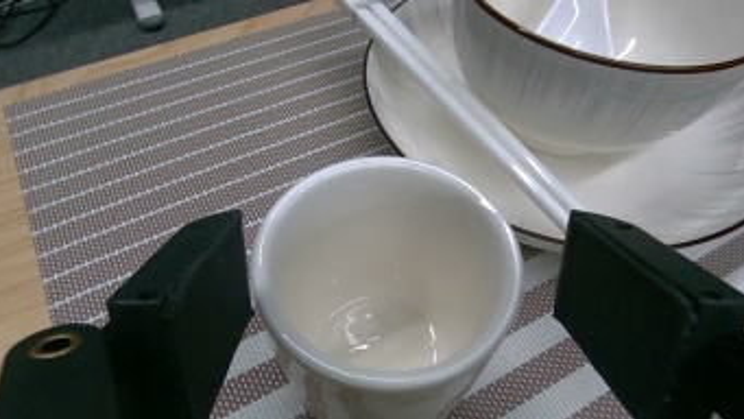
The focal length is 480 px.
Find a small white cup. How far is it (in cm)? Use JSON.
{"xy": [387, 262], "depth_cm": 16.0}
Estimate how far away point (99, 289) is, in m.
0.182
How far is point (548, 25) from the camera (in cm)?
20.5
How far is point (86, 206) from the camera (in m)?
0.203
